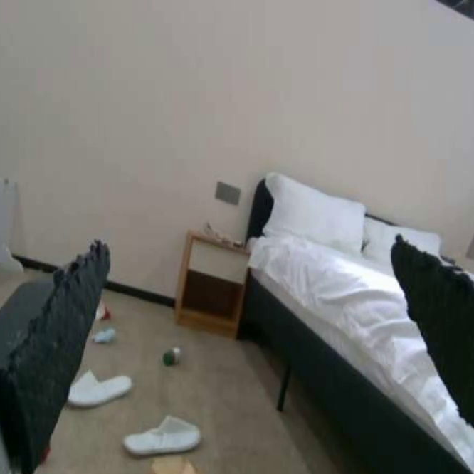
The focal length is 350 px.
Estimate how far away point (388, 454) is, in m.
0.928
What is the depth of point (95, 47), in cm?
222.3
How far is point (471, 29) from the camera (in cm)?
258.7
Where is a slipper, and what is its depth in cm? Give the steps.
Position in the image: (174, 435)
Edges: (124, 438), (199, 431)
Apparent size = √((199 - 124)² + (438 - 431)²) = 75 px
True size ≈ 24.8 cm
Depth = focal length · true size / apparent size = 350 · 24.8 / 75 = 115.7 cm
